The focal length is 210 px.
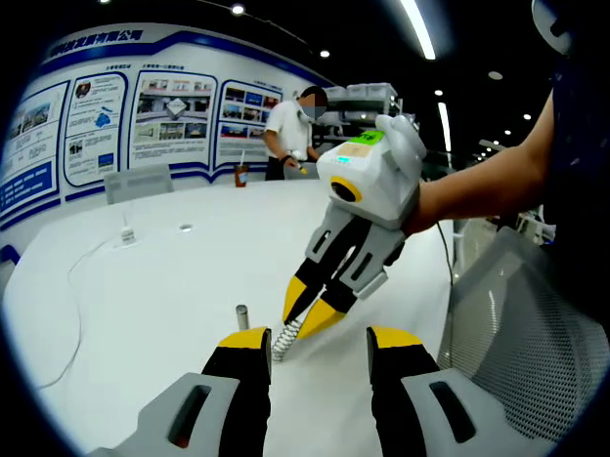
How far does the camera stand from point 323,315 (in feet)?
0.531

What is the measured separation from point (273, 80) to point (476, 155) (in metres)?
4.387

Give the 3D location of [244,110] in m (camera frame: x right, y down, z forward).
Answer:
(-0.762, -1.466, 2.210)

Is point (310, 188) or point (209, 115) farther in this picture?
point (209, 115)

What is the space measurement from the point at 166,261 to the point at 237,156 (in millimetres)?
2366

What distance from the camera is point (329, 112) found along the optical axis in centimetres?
286.2

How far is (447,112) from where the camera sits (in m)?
3.243

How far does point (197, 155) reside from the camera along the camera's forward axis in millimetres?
2002

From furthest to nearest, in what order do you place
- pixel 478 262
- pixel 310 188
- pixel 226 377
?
1. pixel 310 188
2. pixel 478 262
3. pixel 226 377

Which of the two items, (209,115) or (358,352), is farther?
(209,115)

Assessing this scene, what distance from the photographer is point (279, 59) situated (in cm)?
217.7

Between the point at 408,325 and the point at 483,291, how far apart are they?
16.3 cm

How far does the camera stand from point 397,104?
7.223 ft

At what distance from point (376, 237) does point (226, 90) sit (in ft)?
8.439

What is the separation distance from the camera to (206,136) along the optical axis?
78.31 inches

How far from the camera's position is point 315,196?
1.020 meters

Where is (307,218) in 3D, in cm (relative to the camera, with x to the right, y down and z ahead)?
(0.8, -3.3, 66.7)

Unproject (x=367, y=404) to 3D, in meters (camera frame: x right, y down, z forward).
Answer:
(0.056, 0.165, 0.134)

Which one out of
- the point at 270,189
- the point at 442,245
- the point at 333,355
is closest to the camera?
the point at 333,355

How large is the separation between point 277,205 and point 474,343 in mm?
733

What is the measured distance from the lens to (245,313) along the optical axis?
176mm

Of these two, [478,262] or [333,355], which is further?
[478,262]

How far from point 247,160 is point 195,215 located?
7.117 ft
